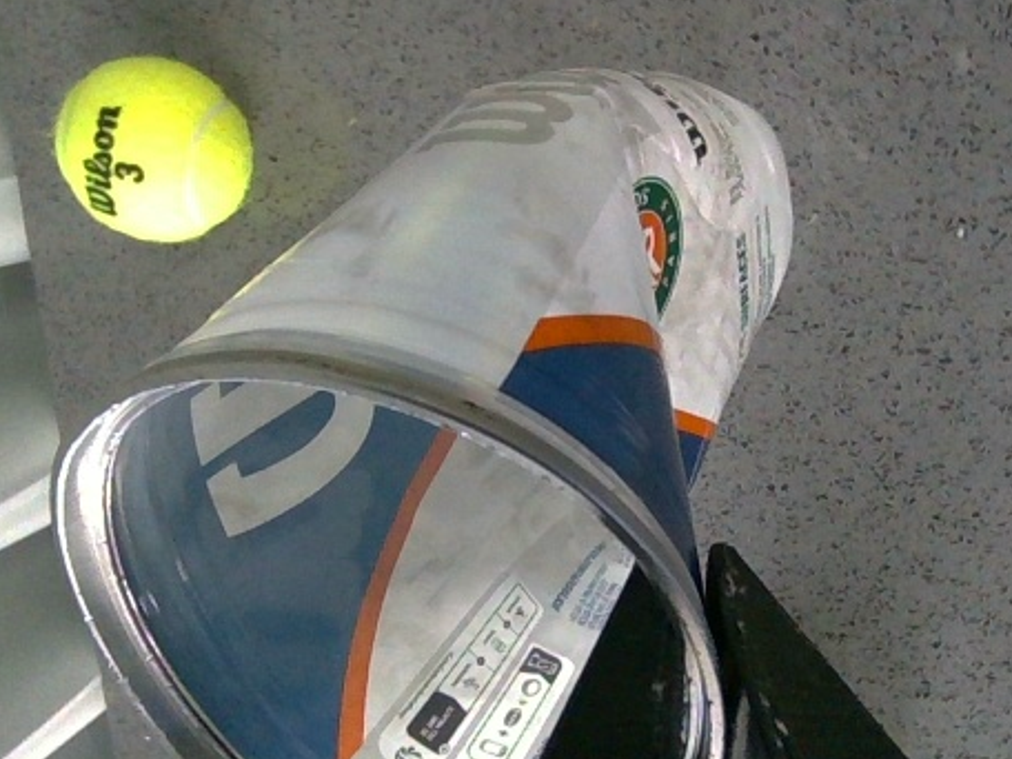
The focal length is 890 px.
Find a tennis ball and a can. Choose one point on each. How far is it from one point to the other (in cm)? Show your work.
Tennis ball: pixel (152, 138), depth ≈ 31.9 cm
Can: pixel (267, 471), depth ≈ 11.7 cm
Gap across the image ≈ 15.7 cm
Depth gap = 31.9 - 11.7 = 20.2 cm
Straight-line distance = sqrt(gap across the image^2 + depth gap^2) = sqrt(15.7^2 + 20.2^2) = 25.6 cm
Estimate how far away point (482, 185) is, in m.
0.109
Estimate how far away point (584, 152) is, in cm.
13.0
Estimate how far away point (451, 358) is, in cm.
8.0
